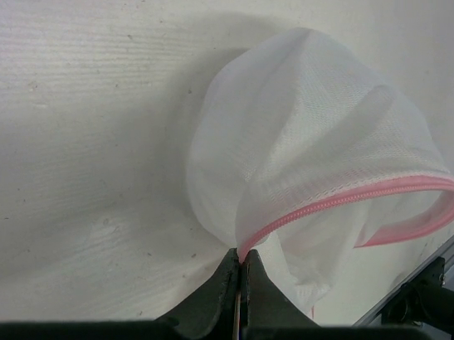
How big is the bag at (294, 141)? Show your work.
Actual size ≈ 15.2 cm
Edge pixels: (240, 55), (359, 246)
Size in the image = √((359 − 240)² + (246 − 55)²) = 225 px
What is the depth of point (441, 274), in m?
0.577
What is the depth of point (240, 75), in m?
0.195
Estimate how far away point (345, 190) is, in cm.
11.2
